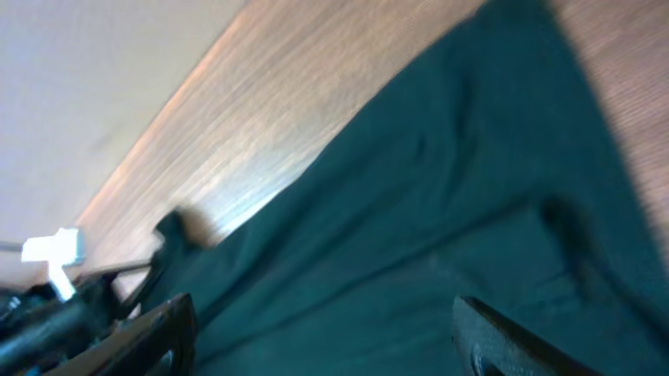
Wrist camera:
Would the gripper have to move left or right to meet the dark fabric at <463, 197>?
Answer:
Hmm, right.
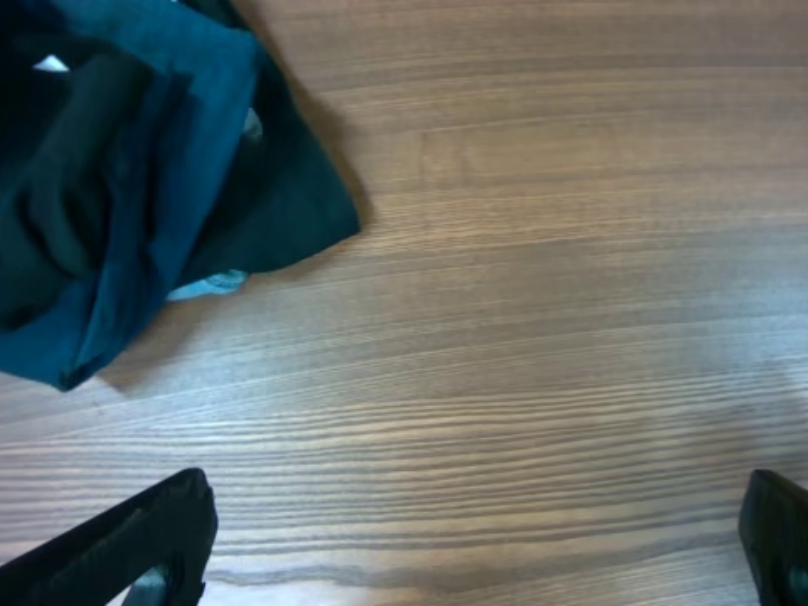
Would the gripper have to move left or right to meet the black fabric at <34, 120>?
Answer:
Hmm, left.
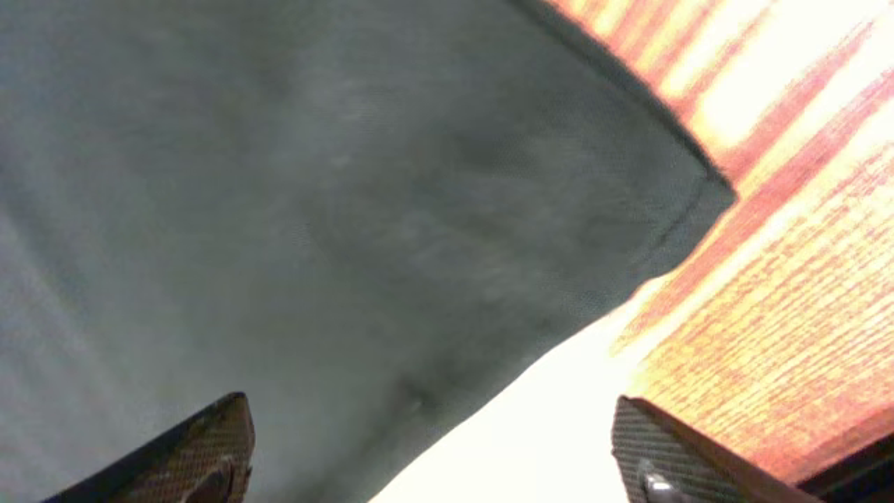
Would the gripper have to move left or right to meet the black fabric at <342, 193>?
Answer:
Hmm, left.
